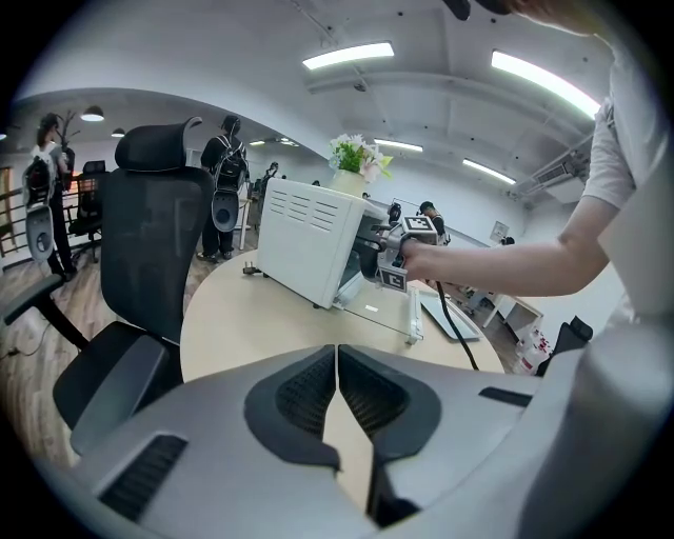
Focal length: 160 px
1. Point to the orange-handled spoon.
I don't see the orange-handled spoon anywhere in the frame.
2. the point at (418, 157) further than 76 inches from cam
Yes
3. Give the depth of the oven relative to the camera.
About 13.2 inches
